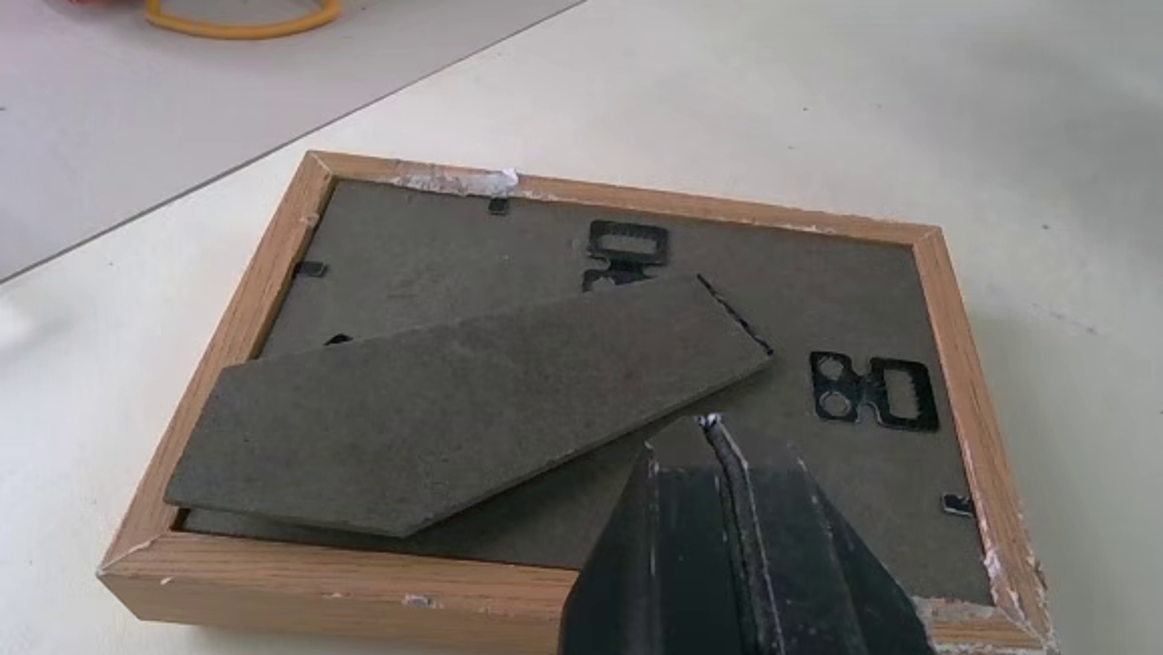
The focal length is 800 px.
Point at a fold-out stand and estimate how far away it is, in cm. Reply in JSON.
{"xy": [460, 412], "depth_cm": 14.5}
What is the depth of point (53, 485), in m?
0.163
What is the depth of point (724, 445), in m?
0.084
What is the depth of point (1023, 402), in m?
0.208
